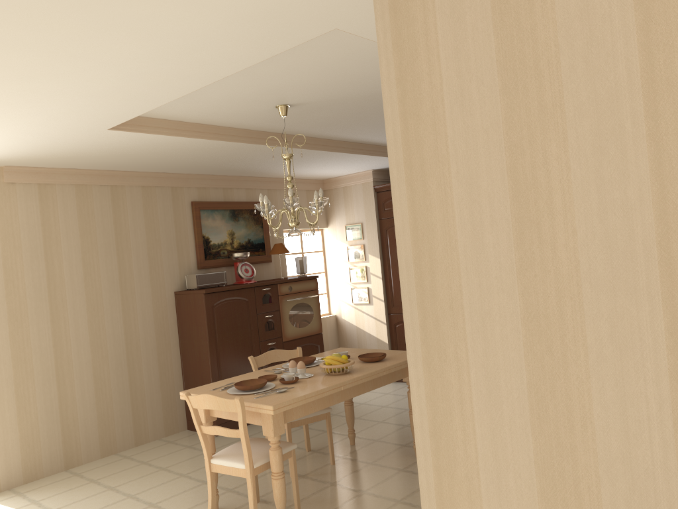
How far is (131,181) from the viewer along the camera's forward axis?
5428 millimetres

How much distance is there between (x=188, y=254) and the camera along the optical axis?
5850mm

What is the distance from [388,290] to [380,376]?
9.32 feet

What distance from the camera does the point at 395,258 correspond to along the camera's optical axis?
6.78 meters

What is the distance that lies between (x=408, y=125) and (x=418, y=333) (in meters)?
0.58

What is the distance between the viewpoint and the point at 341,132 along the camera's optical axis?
5.05 meters

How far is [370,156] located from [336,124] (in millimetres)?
1209

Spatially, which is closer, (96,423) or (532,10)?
(532,10)

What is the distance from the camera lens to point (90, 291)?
200 inches

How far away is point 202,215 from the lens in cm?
599

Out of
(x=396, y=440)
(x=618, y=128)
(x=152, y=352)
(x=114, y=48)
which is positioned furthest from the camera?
(x=152, y=352)

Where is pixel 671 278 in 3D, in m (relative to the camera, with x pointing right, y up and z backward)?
(0.70, -0.05, -1.23)

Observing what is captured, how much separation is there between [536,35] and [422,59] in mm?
321

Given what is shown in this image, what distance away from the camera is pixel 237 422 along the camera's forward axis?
5572mm

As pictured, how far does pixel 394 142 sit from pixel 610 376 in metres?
0.83

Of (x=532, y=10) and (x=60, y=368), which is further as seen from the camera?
(x=60, y=368)

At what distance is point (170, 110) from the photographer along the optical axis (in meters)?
3.84

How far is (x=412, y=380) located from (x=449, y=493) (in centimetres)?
32

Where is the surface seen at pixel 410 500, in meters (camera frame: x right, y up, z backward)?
(0.44, -1.52, -3.63)

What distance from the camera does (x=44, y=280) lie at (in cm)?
481

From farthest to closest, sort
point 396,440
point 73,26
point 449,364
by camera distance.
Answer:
point 396,440
point 73,26
point 449,364

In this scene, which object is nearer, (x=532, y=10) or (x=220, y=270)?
(x=532, y=10)

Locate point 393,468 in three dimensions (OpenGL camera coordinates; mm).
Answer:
(391, -1527, -4198)
